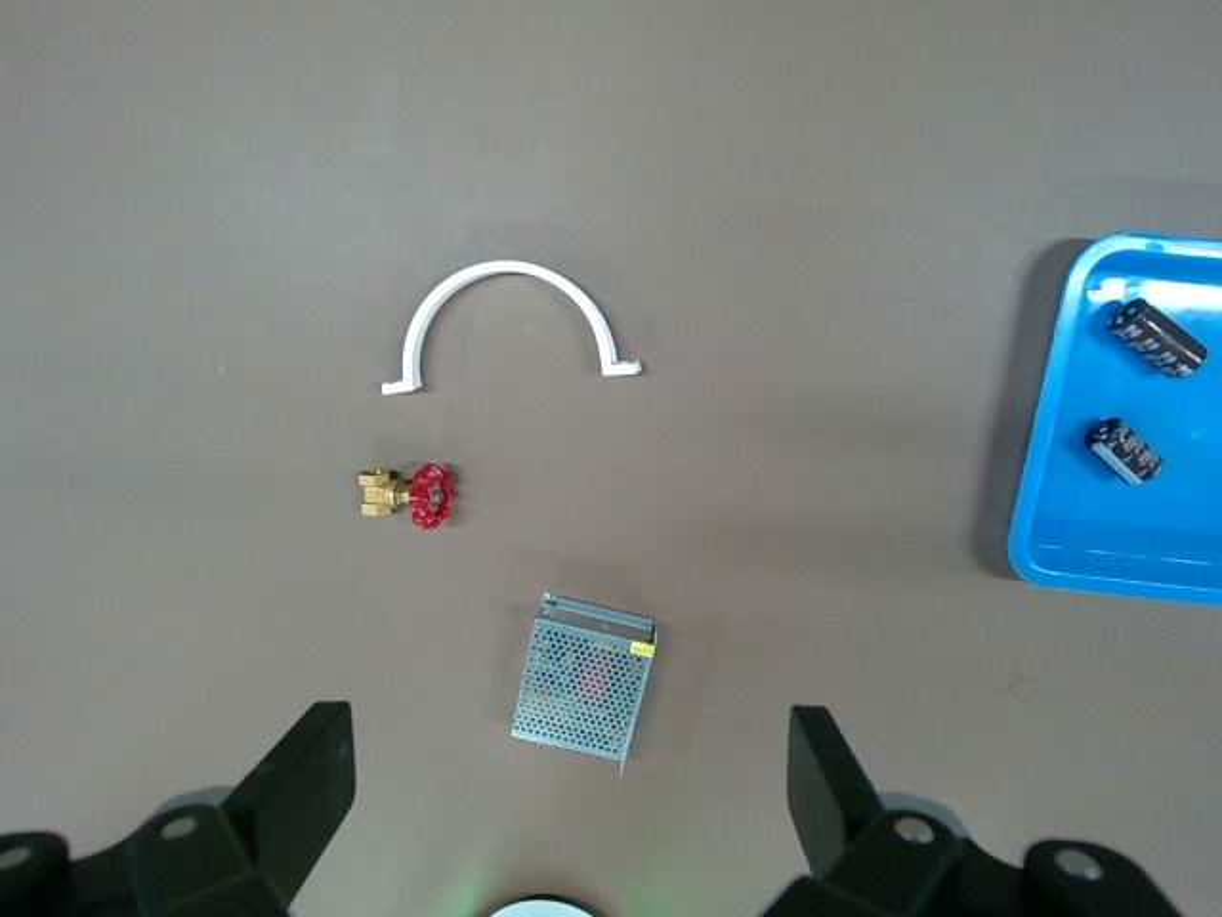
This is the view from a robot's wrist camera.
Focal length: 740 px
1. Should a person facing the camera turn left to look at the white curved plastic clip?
no
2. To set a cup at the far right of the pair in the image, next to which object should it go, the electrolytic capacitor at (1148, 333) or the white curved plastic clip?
the electrolytic capacitor
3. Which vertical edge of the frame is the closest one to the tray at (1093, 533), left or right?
right
